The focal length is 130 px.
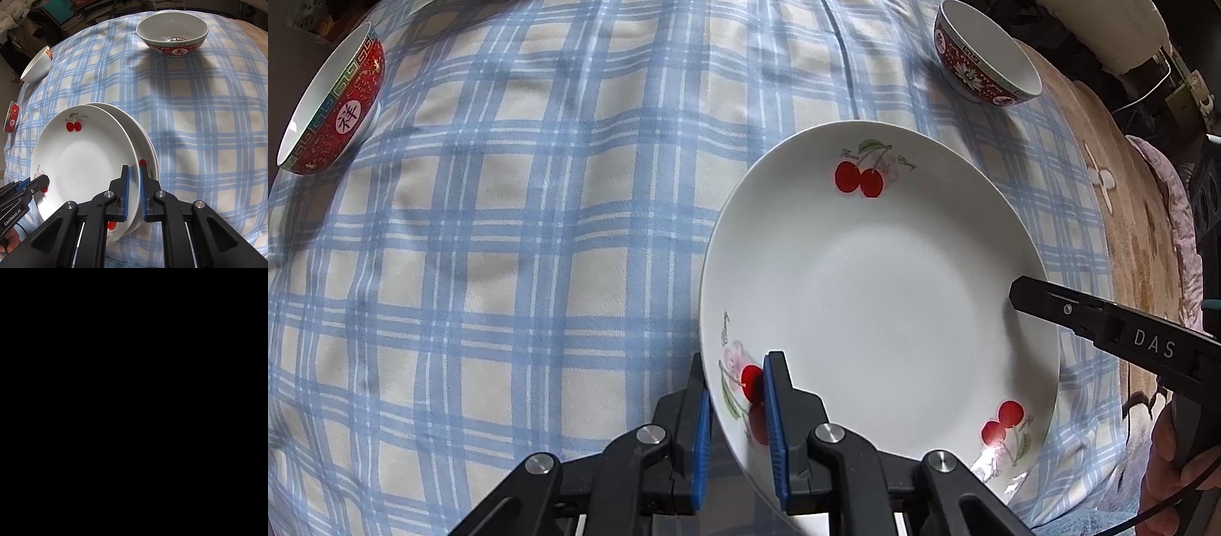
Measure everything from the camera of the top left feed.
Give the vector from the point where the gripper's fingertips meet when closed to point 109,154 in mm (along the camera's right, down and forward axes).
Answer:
(-30, -15, 20)

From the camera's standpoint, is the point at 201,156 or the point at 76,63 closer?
the point at 201,156

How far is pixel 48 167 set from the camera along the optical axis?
171 millimetres

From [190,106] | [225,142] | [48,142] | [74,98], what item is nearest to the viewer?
[225,142]

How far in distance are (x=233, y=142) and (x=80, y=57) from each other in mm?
334

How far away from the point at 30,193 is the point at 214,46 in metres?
0.378

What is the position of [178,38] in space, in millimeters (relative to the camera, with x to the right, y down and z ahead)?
(80, -173, 173)

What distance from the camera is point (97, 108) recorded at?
0.459ft

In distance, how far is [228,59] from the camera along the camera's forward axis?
0.139m

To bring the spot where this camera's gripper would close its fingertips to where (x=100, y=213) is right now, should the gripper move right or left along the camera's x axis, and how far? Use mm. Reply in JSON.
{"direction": "left", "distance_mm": 19}

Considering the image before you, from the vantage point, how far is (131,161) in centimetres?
12.4

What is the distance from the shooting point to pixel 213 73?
0.481 feet

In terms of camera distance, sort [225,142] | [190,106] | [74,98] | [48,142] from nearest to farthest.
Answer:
[225,142]
[190,106]
[48,142]
[74,98]

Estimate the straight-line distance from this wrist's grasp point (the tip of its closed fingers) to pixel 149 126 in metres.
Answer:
0.061

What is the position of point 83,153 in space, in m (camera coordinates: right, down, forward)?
(-0.070, 0.027, 0.164)

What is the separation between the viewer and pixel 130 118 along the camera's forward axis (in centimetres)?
13.1

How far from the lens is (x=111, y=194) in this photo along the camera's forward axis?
7.6 cm

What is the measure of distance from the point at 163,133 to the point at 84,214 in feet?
0.397

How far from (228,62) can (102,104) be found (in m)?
0.210

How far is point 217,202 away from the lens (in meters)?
0.114

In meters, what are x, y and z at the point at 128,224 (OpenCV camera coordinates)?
(-0.005, 0.084, 0.096)

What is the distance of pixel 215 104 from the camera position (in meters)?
0.140

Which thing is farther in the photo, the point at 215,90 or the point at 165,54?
the point at 165,54

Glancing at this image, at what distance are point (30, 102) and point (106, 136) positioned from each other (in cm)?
30.0

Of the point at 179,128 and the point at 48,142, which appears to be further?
the point at 48,142

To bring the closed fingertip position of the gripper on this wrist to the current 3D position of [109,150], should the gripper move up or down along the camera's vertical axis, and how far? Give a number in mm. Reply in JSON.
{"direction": "up", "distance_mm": 20}

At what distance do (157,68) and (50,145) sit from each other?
0.683 feet
